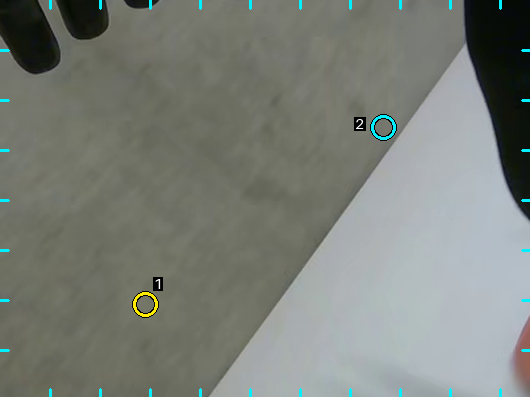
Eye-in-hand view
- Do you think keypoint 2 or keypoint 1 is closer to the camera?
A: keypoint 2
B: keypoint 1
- B
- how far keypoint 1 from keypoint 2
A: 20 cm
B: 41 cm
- B
